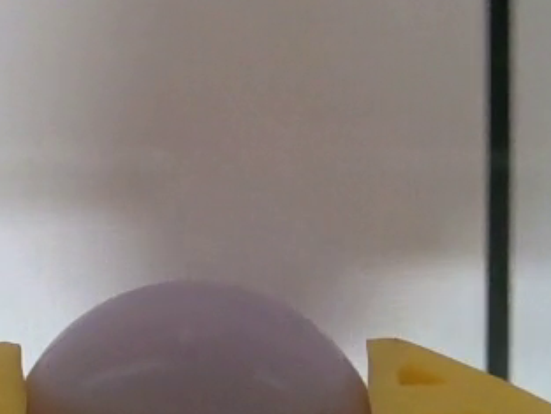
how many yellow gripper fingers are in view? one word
Two
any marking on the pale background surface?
Yes, a straight black line runs from top to bottom near the right side.
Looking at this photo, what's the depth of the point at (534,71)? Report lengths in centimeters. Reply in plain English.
The point at (534,71) lies at roughly 11.5 cm from the camera.
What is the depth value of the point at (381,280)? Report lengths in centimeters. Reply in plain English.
From the viewpoint of this photo, the point at (381,280) is 12.3 cm away.
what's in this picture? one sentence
A smooth, rounded lavender object sits between yellow gripper fingers over a pale surface with a dark line on it.
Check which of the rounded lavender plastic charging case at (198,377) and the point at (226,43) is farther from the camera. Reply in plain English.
Between the rounded lavender plastic charging case at (198,377) and the point at (226,43), the greater distance from the camera belongs to the point at (226,43).
